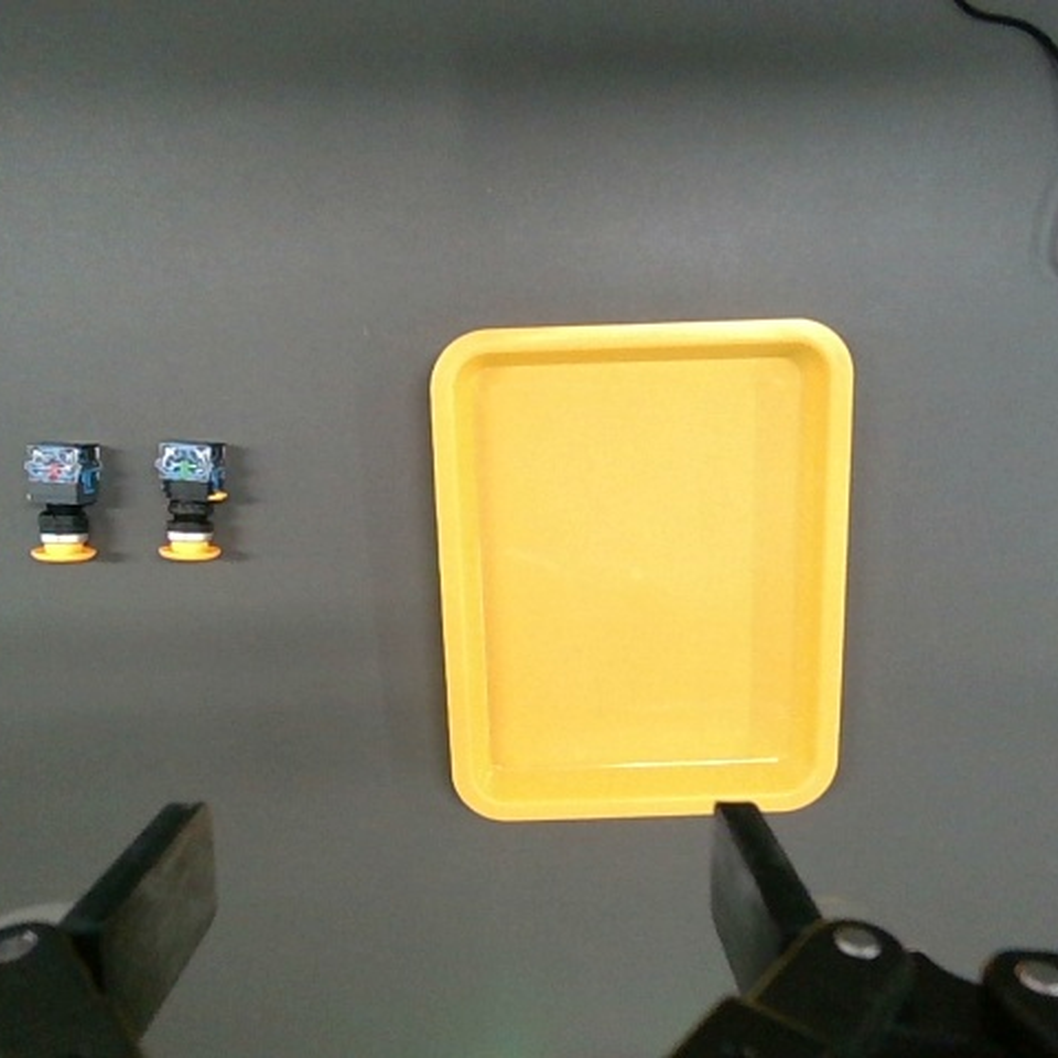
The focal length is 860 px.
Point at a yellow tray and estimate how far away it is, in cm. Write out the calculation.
Pixel: (642, 569)
Edge pixels: (640, 324), (655, 815)
Size in the image = √((655 - 640)² + (815 - 324)²) = 491 px
True size ≈ 33.4 cm
Distance = focal length × true size / size in the image = 860 × 33.4 / 491 = 58.5 cm
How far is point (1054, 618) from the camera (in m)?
0.590
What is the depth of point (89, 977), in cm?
10.3
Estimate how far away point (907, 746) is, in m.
0.610
